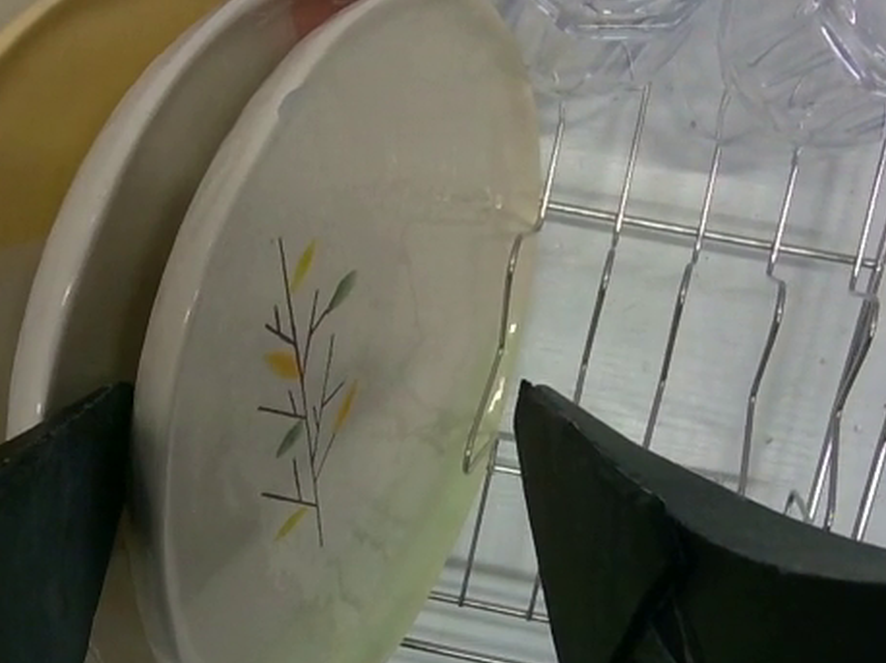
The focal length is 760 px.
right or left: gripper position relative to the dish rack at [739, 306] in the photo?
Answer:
left
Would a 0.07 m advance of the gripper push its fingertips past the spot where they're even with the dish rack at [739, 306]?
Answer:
No.
